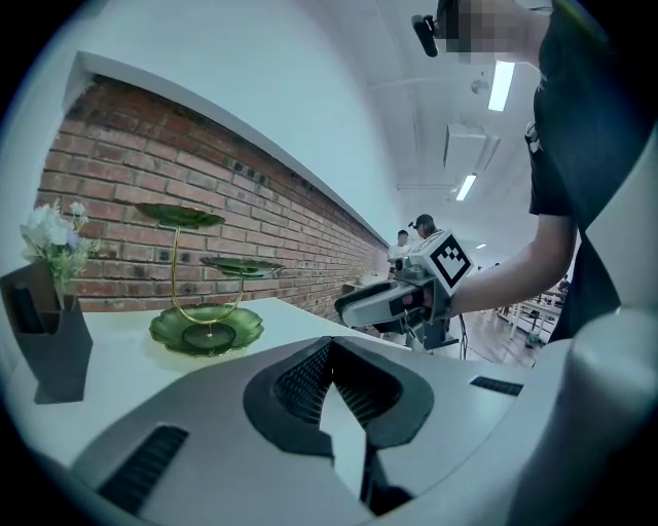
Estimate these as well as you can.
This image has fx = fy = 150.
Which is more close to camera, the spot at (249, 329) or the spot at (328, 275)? Looks like the spot at (249, 329).
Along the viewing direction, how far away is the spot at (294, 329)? Close to 438 mm.
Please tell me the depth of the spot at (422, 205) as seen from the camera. The depth is 3687 mm.
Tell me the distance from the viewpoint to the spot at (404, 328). It's 222 mm away.
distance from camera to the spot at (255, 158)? 620 mm or so.
